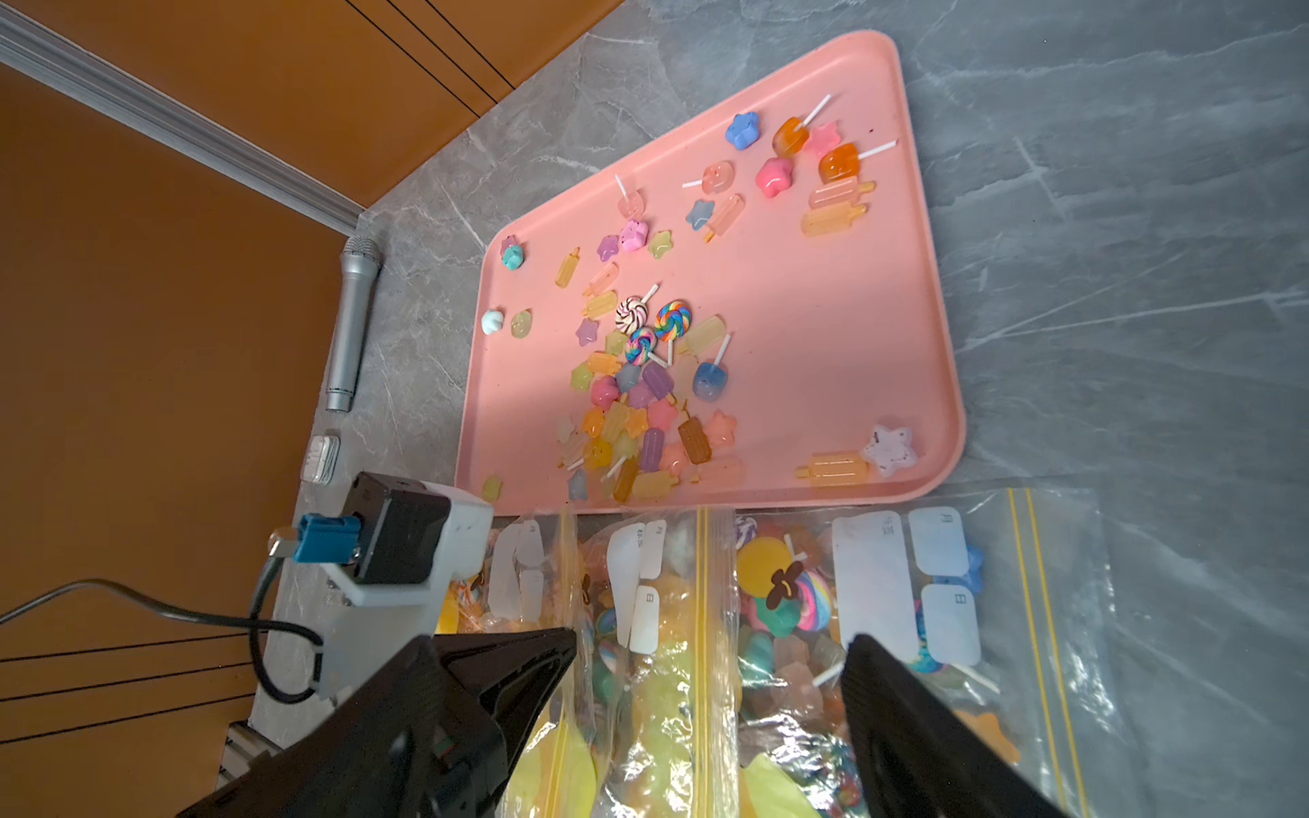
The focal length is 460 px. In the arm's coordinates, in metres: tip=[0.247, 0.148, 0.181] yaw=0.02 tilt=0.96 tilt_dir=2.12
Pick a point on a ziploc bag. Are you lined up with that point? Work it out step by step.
Ziploc bag: pixel (656, 581)
Spot straight below the gripper: (829, 612)
Offset right in the picture ≈ -0.072 m
Offset up in the picture ≈ 0.011 m
Picture right, in the arm's axes = (cos(yaw), sin(yaw)) = (cos(0.02), sin(0.02)) = (1.000, 0.020)
Picture up, in the arm's axes = (-sin(yaw), cos(yaw)) = (-0.020, 1.000)
Move = offset right × picture right + offset up × picture up = -0.072 × (1.000, 0.020) + 0.011 × (-0.020, 1.000) = (-0.072, 0.010) m
Goal = tip + move = (0.247, 0.148) + (-0.072, 0.010) = (0.175, 0.158) m
Length of the move = √((-0.072)² + 0.010²) = 0.073 m
Lined up (within 0.02 m)? 0.073 ≥ 0.02, so no
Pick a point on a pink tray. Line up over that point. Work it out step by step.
Pink tray: pixel (838, 362)
Spot straight below the gripper: (829, 612)
Offset right in the picture ≈ 0.012 m
Offset up in the picture ≈ 0.117 m
Picture right, in the arm's axes = (cos(yaw), sin(yaw)) = (cos(0.02), sin(0.02)) = (1.000, 0.020)
Picture up, in the arm's axes = (-sin(yaw), cos(yaw)) = (-0.020, 1.000)
Move = offset right × picture right + offset up × picture up = 0.012 × (1.000, 0.020) + 0.117 × (-0.020, 1.000) = (0.010, 0.117) m
Goal = tip + move = (0.247, 0.148) + (0.010, 0.117) = (0.257, 0.265) m
Length of the move = √(0.010² + 0.117²) = 0.117 m
Lined up to begin with (within 0.02 m)? 0.117 ≥ 0.02, so no
